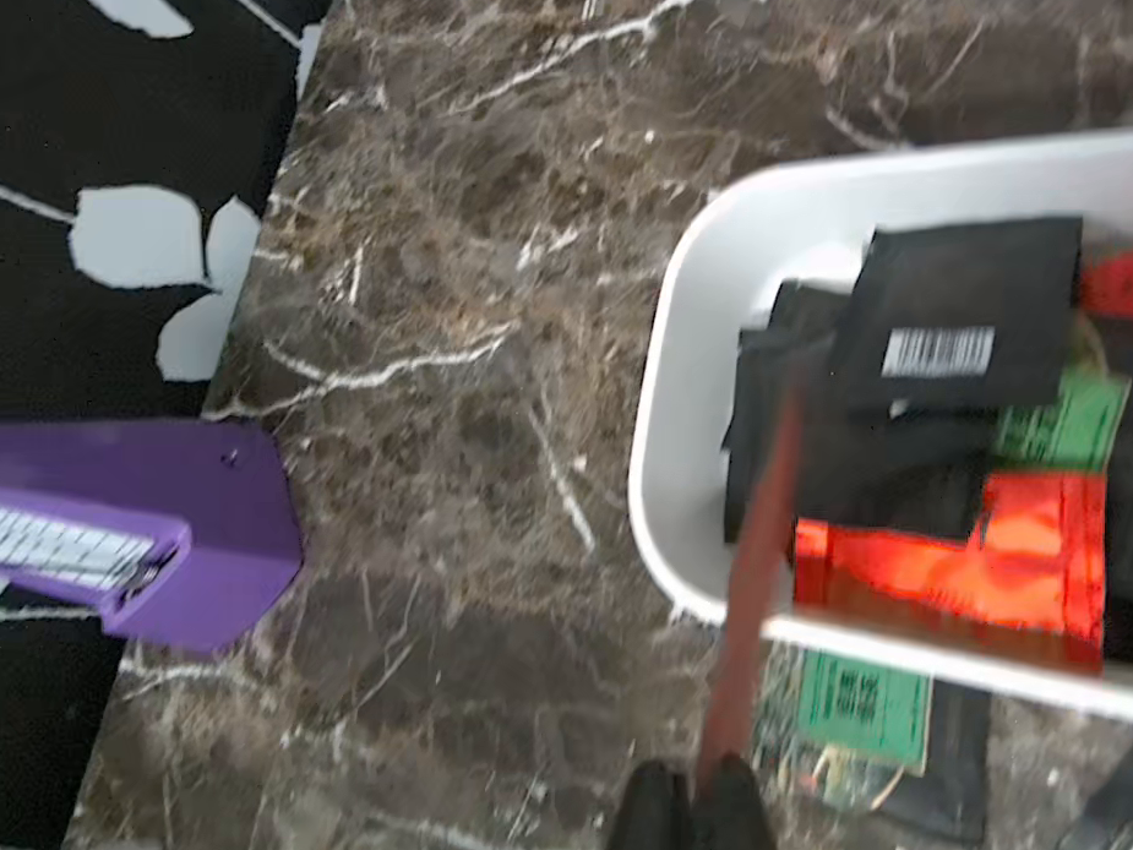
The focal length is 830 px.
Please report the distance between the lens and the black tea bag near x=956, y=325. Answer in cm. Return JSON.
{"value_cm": 28.5}
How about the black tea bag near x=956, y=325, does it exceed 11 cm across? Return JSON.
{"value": false}
